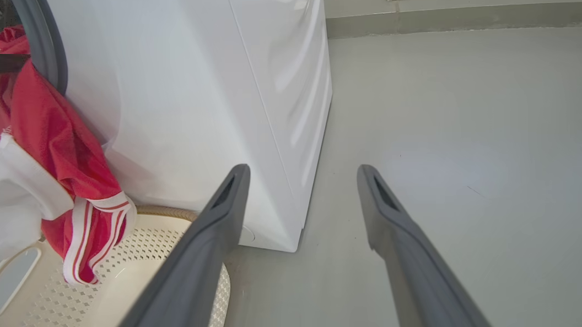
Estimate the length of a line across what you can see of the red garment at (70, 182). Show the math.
Physical size ≈ 22.5 cm
Endpoints: (17, 73), (106, 255)
Size in the image = sqrt((106 - 17)^2 + (255 - 73)^2) = 203 px
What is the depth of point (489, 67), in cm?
70.8
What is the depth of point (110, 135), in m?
0.30
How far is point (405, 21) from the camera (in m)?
0.88
